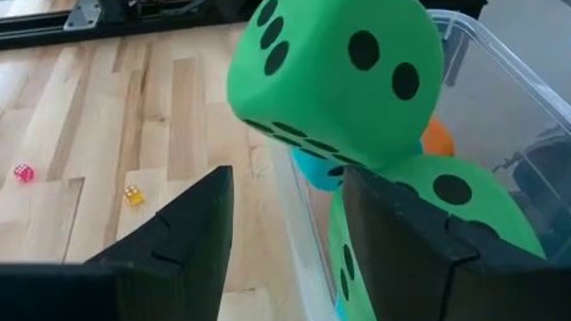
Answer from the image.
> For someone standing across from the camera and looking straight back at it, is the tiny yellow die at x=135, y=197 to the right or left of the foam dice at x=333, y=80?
right
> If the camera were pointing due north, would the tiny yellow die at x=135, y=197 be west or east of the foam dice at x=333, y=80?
west
